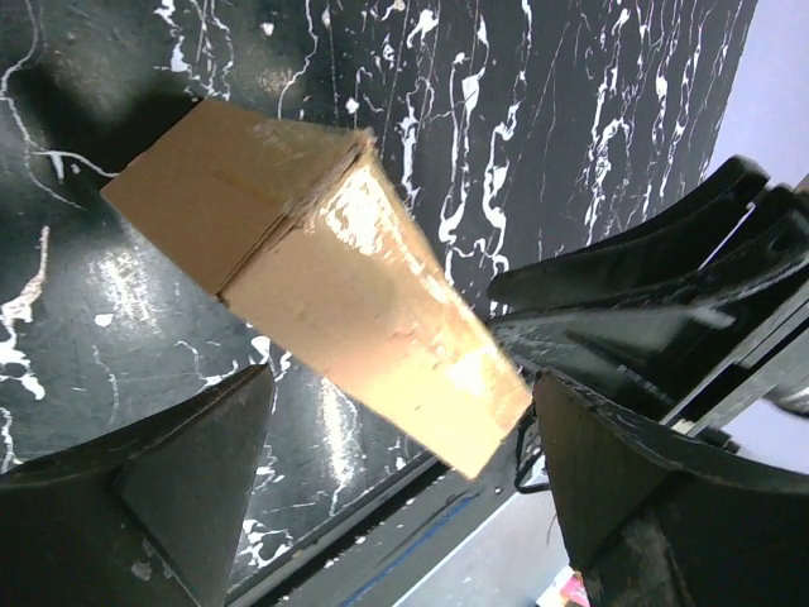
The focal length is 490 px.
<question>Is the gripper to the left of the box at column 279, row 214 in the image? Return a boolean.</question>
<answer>false</answer>
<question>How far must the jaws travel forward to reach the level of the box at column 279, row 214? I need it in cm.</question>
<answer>The approach-axis offset between the TCP and the box at column 279, row 214 is 1.4 centimetres.</answer>
